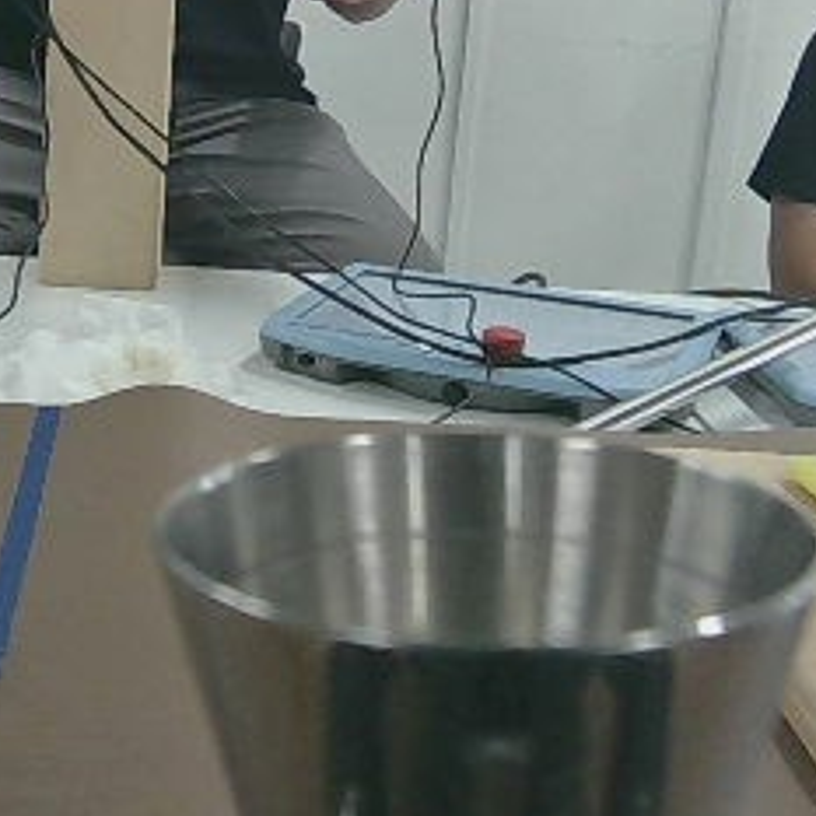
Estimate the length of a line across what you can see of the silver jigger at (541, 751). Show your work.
True span ≈ 4.7 cm
Edges: (222, 751), (758, 751)
Span in pixels = 758 - 222 = 536 px
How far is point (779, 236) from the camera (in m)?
1.844
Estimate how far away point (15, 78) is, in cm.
162.4
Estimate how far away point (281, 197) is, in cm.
158.1
